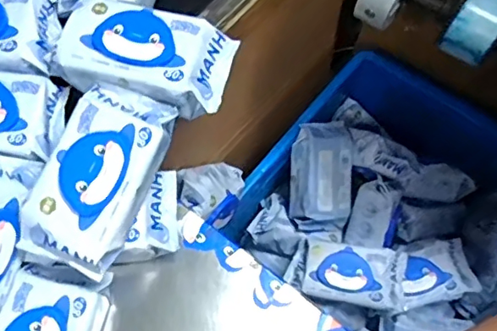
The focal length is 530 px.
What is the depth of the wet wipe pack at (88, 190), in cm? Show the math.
Edges: (136, 94), (60, 258)
Physical size: about 21.2 cm
Size in the image = sqrt((136 - 60)^2 + (258 - 94)^2) = 181 px
Depth = focal length * physical size / size in the image = 530 * 21.2 / 181 = 62.1 cm
